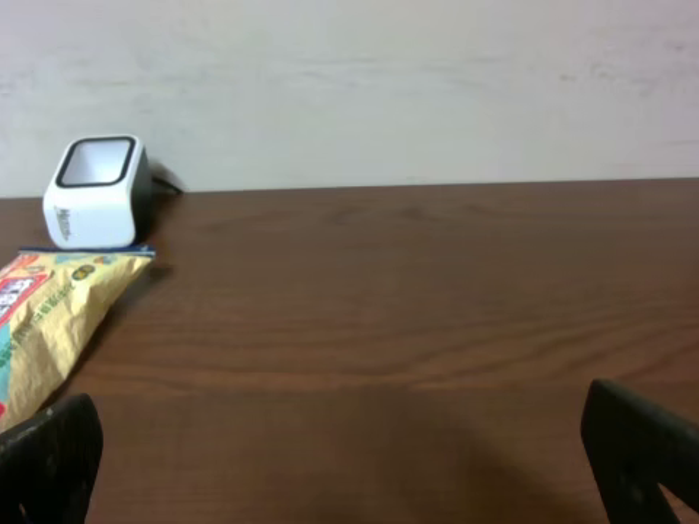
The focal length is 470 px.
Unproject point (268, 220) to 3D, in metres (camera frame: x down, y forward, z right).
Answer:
(-0.048, 0.539, -0.093)

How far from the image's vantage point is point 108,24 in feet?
1.67

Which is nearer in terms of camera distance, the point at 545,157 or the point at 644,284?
the point at 644,284

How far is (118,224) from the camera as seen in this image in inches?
18.60

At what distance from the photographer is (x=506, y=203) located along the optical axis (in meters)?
0.56

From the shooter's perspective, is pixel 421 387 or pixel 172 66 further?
pixel 172 66

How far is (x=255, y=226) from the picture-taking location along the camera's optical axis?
1.725ft

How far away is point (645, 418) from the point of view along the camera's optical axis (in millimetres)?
79

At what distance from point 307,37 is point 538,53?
261 millimetres

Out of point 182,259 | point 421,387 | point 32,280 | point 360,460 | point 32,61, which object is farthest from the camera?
point 32,61

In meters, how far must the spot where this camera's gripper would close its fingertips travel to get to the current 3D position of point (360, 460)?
0.20

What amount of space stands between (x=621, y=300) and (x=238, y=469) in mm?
330

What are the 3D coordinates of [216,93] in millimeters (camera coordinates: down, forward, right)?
(-199, 550, -158)

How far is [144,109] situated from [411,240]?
355 millimetres

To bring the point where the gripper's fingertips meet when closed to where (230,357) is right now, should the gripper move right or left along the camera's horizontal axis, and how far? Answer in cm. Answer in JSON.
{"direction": "left", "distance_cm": 8.5}

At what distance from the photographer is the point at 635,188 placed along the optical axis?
59.4cm

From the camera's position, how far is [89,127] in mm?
564

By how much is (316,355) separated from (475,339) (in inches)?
4.74

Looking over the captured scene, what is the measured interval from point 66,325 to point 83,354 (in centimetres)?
3.4

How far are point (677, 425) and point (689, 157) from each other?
0.68 metres

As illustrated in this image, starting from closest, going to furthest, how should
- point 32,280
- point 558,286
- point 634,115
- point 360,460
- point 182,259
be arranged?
point 360,460 → point 32,280 → point 558,286 → point 182,259 → point 634,115

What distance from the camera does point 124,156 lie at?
0.50 m

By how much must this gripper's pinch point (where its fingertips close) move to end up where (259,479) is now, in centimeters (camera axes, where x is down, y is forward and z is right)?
(8.8, 16.8, -4.7)

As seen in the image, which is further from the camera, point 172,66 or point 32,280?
point 172,66

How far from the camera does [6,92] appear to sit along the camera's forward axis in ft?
1.77

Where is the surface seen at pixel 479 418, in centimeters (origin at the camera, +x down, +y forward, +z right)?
(9.8, 29.8, 8.1)

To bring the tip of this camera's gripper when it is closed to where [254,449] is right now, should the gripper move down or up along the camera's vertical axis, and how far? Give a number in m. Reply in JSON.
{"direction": "down", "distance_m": 0.077}
